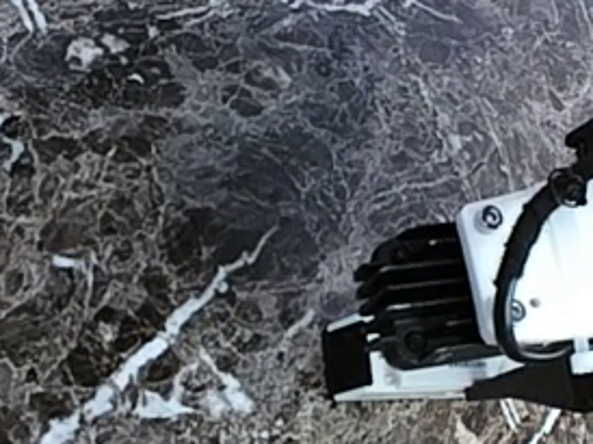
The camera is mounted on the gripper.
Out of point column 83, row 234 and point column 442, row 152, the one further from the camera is point column 442, row 152.
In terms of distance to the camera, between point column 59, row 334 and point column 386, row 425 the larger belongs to point column 386, row 425.
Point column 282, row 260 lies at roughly 11 inches from the camera.
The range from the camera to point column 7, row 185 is 9 inches.
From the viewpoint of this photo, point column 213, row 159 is 11 inches away.
